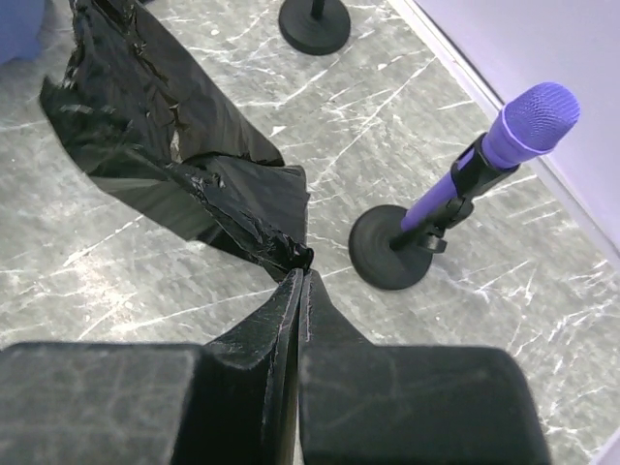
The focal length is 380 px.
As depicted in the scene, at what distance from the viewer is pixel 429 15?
62.8cm

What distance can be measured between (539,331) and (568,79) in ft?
1.13

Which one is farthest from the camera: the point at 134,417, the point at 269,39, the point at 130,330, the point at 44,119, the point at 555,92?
the point at 269,39

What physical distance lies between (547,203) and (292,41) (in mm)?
455

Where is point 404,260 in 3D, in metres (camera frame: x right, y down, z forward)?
(0.114, 0.039, 0.498)

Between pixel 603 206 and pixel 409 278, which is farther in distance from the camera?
pixel 603 206

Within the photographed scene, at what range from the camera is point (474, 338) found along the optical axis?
0.51 m

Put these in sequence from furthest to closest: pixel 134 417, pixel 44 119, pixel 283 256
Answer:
pixel 44 119
pixel 283 256
pixel 134 417

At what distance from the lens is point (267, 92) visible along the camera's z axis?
1.780 ft

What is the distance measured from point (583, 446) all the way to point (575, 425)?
25 mm

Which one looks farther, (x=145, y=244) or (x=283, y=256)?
(x=145, y=244)

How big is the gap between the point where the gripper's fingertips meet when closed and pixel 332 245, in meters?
0.36

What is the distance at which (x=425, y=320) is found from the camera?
501 millimetres

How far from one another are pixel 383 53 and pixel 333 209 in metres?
0.27

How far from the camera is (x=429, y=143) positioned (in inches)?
22.21

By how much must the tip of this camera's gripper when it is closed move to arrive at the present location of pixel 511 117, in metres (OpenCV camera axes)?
(0.151, -0.103, 0.133)

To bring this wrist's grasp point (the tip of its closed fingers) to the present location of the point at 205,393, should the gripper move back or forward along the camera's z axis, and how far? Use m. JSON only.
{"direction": "back", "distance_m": 0.113}

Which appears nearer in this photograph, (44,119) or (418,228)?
(418,228)

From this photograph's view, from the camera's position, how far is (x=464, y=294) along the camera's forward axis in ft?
1.70

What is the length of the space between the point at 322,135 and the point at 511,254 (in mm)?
319

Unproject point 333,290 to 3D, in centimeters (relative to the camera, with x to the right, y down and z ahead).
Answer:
(2.1, 7.7, 49.2)

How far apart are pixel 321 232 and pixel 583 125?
40.1 centimetres

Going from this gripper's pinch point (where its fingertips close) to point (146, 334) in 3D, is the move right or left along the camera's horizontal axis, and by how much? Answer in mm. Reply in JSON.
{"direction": "left", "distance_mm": 195}

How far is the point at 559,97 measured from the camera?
0.27 meters

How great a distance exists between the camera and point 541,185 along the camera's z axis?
1.896 ft

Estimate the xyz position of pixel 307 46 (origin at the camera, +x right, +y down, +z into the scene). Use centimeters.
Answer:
(-1.4, -27.1, 55.8)

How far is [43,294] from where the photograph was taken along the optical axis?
1.442ft
